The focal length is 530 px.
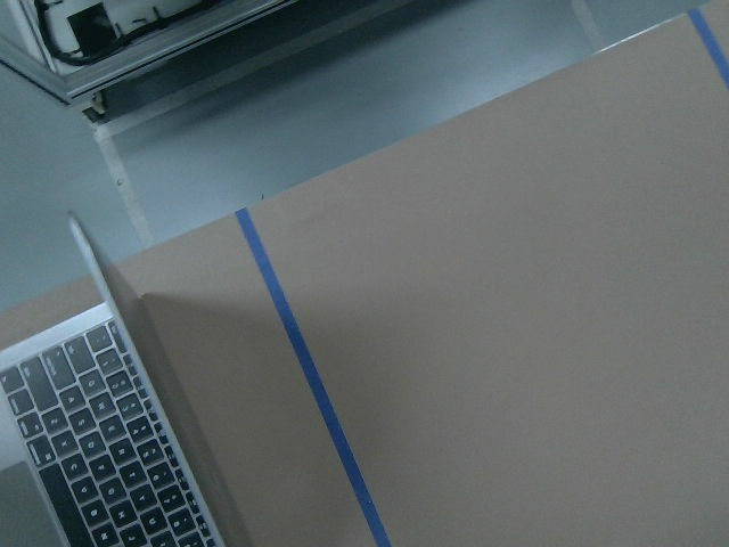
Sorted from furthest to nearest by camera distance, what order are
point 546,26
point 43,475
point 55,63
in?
1. point 546,26
2. point 55,63
3. point 43,475

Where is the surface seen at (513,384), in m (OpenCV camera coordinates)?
(0.114, 0.083, 0.404)

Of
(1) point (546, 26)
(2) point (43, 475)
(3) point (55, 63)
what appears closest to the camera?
(2) point (43, 475)

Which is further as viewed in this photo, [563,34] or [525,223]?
[563,34]

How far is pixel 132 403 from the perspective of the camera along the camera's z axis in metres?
0.40

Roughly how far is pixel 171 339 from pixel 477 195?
263 mm

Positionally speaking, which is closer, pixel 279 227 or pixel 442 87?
pixel 279 227

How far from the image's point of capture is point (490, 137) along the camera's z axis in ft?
1.36

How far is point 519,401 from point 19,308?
0.39 meters

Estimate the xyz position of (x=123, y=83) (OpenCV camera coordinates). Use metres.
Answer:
(-0.579, -0.462, 1.270)

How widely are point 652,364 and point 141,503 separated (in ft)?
1.30

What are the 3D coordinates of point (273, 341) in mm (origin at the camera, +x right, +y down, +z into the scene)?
(-70, 51, 408)

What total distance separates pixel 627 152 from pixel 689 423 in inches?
8.39

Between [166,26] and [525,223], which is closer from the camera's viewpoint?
[525,223]

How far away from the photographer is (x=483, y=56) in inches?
50.39

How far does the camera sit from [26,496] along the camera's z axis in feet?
1.28

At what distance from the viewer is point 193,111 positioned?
4.156ft

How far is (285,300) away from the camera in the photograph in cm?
41.0

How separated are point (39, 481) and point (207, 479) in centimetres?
12.6

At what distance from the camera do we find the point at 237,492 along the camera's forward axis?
15.80 inches

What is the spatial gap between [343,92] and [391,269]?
0.97 meters

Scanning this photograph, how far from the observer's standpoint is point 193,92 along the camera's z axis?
127.0 cm

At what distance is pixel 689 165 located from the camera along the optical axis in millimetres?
411
